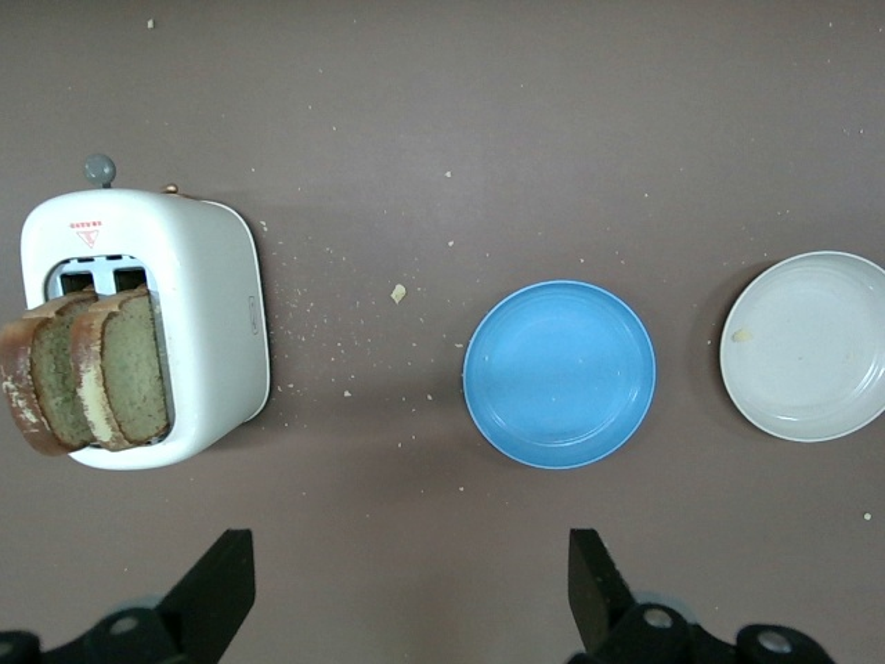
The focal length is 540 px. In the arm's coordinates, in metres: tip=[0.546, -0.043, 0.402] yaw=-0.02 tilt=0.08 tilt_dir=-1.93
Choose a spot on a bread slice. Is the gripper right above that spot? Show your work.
Bread slice: pixel (35, 342)
Spot straight below the gripper: (448, 331)
Error right in the image ≈ -0.265 m
Error up in the image ≈ 0.033 m (measured parallel to the ground, though from here the point appears below the landing spot)
Image right, in the arm's axes = (cos(yaw), sin(yaw)) = (cos(-0.02), sin(-0.02)) = (1.000, -0.020)
Image up, in the arm's axes = (-sin(yaw), cos(yaw)) = (0.020, 1.000)
Move = error right × image right + error up × image up = -0.265 × (1.000, -0.020) + 0.033 × (0.020, 1.000) = (-0.264, 0.038) m
Goal = tip + move = (0.546, -0.043) + (-0.264, 0.038) = (0.282, -0.005) m
Length of the move = √((-0.264)² + 0.038²) = 0.267 m
Lined up (within 0.02 m)? 0.267 ≥ 0.02, so no
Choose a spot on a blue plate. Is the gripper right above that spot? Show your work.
Blue plate: pixel (560, 356)
Spot straight below the gripper: (448, 331)
Error right in the image ≈ 0.120 m
Error up in the image ≈ -0.028 m
Image right, in the arm's axes = (cos(yaw), sin(yaw)) = (cos(-0.02), sin(-0.02)) = (1.000, -0.020)
Image up, in the arm's axes = (-sin(yaw), cos(yaw)) = (0.020, 1.000)
Move = error right × image right + error up × image up = 0.120 × (1.000, -0.020) + (-0.028) × (0.020, 1.000) = (0.119, -0.030) m
Goal = tip + move = (0.546, -0.043) + (0.119, -0.030) = (0.665, -0.073) m
Length of the move = √(0.119² + (-0.030)²) = 0.123 m
Lined up (within 0.02 m)? 0.123 ≥ 0.02, so no
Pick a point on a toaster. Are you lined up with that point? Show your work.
Toaster: pixel (105, 238)
Spot straight below the gripper: (448, 331)
Error right in the image ≈ -0.253 m
Error up in the image ≈ 0.101 m
Image right, in the arm's axes = (cos(yaw), sin(yaw)) = (cos(-0.02), sin(-0.02)) = (1.000, -0.020)
Image up, in the arm's axes = (-sin(yaw), cos(yaw)) = (0.020, 1.000)
Move = error right × image right + error up × image up = -0.253 × (1.000, -0.020) + 0.101 × (0.020, 1.000) = (-0.251, 0.106) m
Goal = tip + move = (0.546, -0.043) + (-0.251, 0.106) = (0.295, 0.063) m
Length of the move = √((-0.251)² + 0.106²) = 0.272 m
Lined up (within 0.02 m)? 0.272 ≥ 0.02, so no
